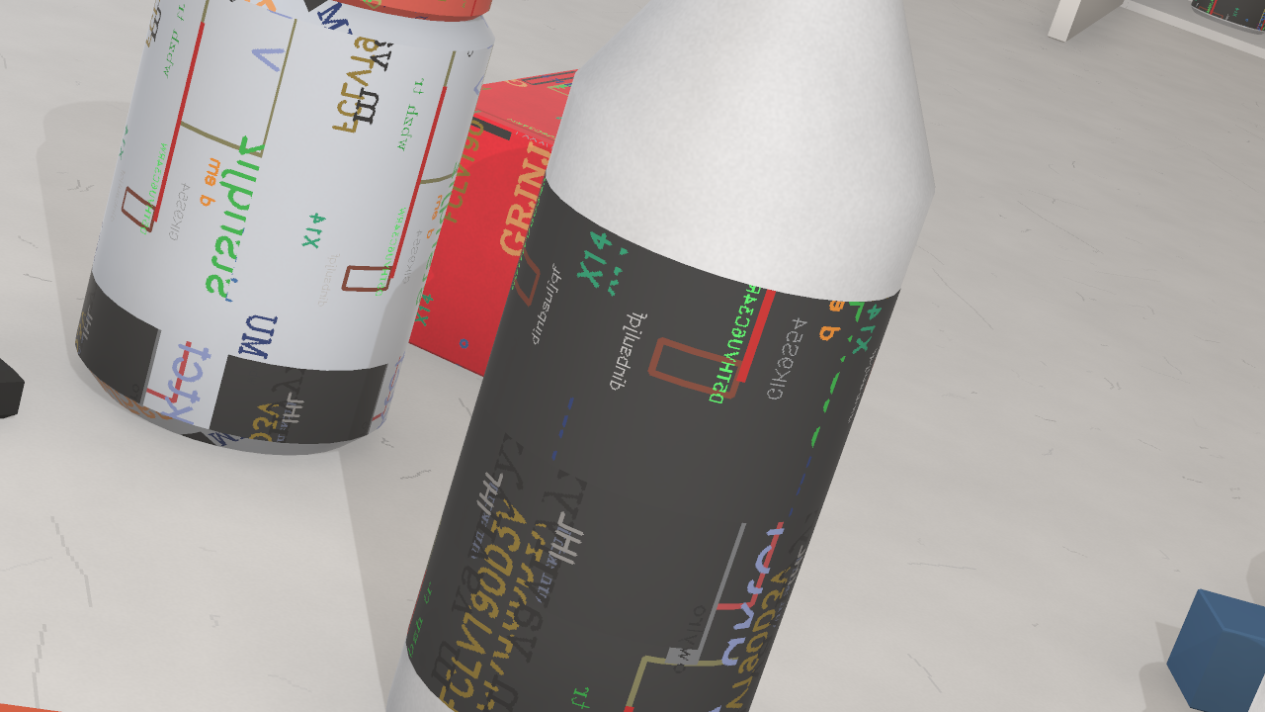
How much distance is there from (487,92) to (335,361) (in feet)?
0.453

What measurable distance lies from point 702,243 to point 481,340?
9.75 inches

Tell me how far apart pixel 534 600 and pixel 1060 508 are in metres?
0.300

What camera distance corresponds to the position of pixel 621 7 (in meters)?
1.208

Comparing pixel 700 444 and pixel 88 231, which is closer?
pixel 700 444

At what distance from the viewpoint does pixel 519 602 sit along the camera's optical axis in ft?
1.260

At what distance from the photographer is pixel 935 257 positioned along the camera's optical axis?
0.888 metres

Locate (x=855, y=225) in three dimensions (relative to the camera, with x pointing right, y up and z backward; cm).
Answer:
(3.7, 2.1, -36.3)

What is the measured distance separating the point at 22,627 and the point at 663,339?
5.35 inches

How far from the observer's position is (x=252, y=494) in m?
0.490

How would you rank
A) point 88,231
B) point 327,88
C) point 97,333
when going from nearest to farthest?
point 327,88 < point 97,333 < point 88,231

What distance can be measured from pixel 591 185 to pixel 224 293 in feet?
0.488

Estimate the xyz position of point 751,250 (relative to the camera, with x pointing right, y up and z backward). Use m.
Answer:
(0.019, 0.017, -0.359)

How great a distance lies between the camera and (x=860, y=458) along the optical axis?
2.082ft

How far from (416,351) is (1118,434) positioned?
25.7 centimetres

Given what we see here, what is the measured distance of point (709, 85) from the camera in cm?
35.9

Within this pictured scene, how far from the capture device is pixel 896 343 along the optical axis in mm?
756

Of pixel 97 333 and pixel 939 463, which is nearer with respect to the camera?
pixel 97 333

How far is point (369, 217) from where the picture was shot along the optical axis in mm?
492

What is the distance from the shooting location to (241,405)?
499mm

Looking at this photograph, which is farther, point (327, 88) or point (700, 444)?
point (327, 88)

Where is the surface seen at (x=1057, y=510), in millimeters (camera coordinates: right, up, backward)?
(124, -45, -644)

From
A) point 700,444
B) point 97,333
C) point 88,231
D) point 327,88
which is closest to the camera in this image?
point 700,444
